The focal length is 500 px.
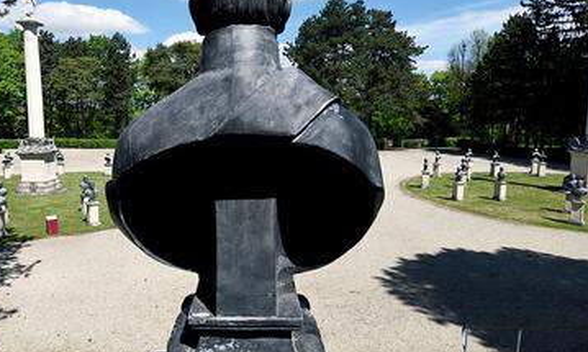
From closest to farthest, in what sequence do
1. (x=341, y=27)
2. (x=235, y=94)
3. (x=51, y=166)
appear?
(x=235, y=94) < (x=51, y=166) < (x=341, y=27)

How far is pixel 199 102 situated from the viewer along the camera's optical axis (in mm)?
2222

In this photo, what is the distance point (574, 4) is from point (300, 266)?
4787cm

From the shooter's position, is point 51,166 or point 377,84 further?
point 377,84

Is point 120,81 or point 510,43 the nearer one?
point 510,43

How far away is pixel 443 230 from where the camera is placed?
55.8 ft

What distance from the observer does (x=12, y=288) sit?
10309 millimetres

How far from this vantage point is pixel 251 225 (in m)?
2.46

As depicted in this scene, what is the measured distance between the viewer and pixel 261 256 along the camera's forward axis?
246 centimetres

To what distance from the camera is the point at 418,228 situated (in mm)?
17153

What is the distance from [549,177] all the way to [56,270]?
29.0 meters

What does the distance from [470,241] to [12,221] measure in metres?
15.1

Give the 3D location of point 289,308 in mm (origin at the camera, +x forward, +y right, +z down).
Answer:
(2546, -31, 677)

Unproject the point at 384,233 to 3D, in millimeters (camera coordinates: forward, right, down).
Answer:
(16303, 2788, 1836)

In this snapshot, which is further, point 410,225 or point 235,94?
point 410,225

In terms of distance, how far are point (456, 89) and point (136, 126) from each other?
64308mm

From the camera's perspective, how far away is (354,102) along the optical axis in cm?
5237

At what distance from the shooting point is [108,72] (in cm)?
5619

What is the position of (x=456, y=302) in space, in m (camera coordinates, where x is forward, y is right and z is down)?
(10.56, 3.25, 2.58)

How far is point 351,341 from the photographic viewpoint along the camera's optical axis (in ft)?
27.9

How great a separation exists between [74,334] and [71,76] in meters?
50.3

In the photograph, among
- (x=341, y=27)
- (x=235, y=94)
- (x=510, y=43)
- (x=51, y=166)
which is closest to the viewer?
(x=235, y=94)

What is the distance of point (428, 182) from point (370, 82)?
27.7 metres
